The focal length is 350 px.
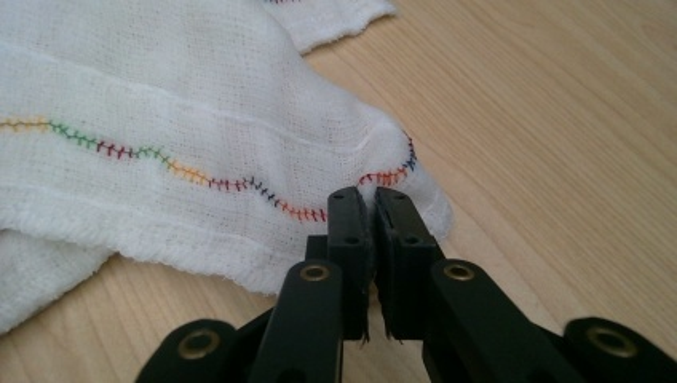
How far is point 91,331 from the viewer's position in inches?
3.95

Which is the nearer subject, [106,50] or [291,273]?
[291,273]

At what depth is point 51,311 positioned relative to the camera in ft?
0.331

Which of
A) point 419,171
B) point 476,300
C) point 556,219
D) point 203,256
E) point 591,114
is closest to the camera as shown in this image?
point 476,300

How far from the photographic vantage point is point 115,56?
0.344ft

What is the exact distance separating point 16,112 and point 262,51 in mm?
69

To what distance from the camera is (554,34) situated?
0.590ft

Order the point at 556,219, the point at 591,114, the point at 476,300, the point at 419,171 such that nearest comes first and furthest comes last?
1. the point at 476,300
2. the point at 419,171
3. the point at 556,219
4. the point at 591,114

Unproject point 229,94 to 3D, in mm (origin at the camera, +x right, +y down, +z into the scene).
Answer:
(-34, -30, 109)

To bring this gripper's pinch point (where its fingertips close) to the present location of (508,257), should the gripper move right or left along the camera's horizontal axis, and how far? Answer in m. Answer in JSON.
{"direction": "right", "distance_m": 0.054}

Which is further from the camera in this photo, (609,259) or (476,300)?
(609,259)

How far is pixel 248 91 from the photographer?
0.111m

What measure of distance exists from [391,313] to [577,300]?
0.287ft

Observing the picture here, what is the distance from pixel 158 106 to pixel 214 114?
0.016m

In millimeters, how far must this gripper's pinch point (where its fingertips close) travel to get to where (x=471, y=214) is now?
46

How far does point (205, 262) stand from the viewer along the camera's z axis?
90mm

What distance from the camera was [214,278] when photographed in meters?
0.091

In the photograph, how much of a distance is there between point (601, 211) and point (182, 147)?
6.21 inches

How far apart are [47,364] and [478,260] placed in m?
0.136

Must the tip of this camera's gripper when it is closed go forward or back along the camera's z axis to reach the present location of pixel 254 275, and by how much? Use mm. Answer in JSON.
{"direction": "back", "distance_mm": 22}

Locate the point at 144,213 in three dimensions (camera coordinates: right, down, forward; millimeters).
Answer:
(-51, 6, 91)

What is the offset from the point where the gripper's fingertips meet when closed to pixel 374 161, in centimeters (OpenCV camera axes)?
(0.3, -1.6, 0.0)

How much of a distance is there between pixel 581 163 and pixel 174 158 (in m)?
0.159

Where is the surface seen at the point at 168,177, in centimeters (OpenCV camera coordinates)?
(-4.6, -0.4, 9.5)

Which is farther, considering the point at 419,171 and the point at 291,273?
the point at 419,171

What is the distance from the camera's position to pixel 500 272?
12.4 cm

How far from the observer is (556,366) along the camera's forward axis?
0.154 ft
